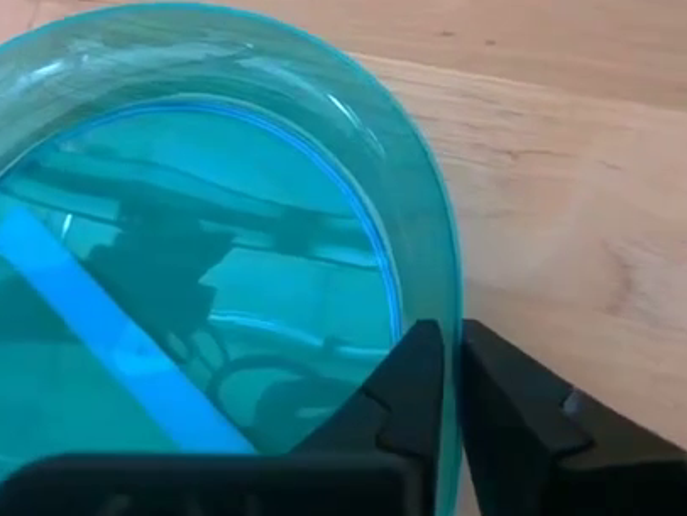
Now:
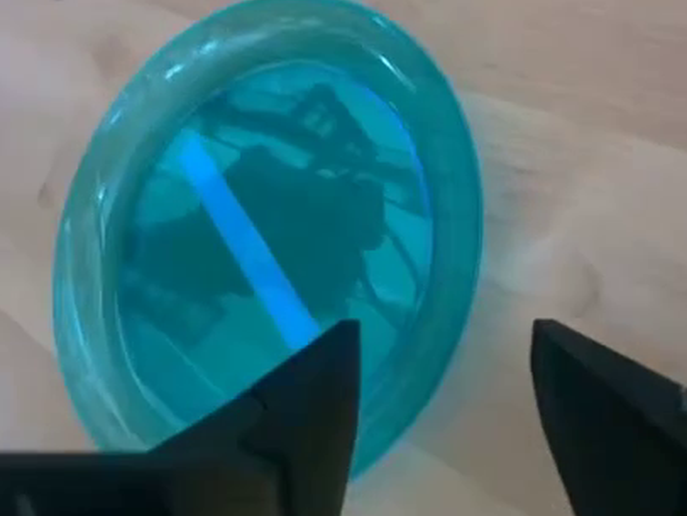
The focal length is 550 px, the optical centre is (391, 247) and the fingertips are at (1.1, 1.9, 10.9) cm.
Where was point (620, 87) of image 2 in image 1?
[604, 48]
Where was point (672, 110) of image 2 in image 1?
[667, 70]
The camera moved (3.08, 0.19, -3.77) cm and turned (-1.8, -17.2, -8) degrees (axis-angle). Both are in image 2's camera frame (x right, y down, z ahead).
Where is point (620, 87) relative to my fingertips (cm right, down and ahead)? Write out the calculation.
In image 1: (604, 48)
Lens distortion: small
With the camera's turn undone = (604, 48) rotated by (1.8, 17.2, 8) degrees = (866, 38)
Shift in x = 866 - 620 = 246 px
Pixels from centre = 866 - 391 = 475 px
Depth = (focal length · move right - pixels from centre · move ahead) / shift = (550 · 3.08 - 475 · (-3.77)) / 246 = (1694 - (-1790.75)) / 246 = 3484.75 / 246 = 14.2 cm
Right of the camera = (x - centre x) · depth / focal length = (620 - 391) · 14.2 / 550 = 5.9 cm
Down from the camera = (y - centre y) · depth / focal length = (87 - 247) · 14.2 / 550 = -4.1 cm
Offset = (right, down, depth) - fingertips = (5.9, -4.1, 14.2) - (1.1, 1.9, 10.9) = (4.8, -6.0, 3.3) cm
Between the fingers? no
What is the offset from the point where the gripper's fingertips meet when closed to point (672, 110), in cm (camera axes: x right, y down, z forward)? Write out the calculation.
In image 1: (667, 70)
Lens distortion: small
With the camera's turn undone = (667, 70) rotated by (1.8, 17.2, 8) degrees = (957, 68)
Shift in x = 957 - 672 = 285 px
Pixels from centre = 957 - 391 = 566 px
Depth = (focal length · move right - pixels from centre · move ahead) / shift = (550 · 3.08 - 566 · (-3.77)) / 285 = (1694 - (-2133.82)) / 285 = 3827.82 / 285 = 13.4 cm
Right of the camera = (x - centre x) · depth / focal length = (672 - 391) · 13.4 / 550 = 6.8 cm
Down from the camera = (y - centre y) · depth / focal length = (110 - 247) · 13.4 / 550 = -3.3 cm
Offset = (right, down, depth) - fingertips = (6.8, -3.3, 13.4) - (1.1, 1.9, 10.9) = (5.7, -5.2, 2.5) cm
Between the fingers? no
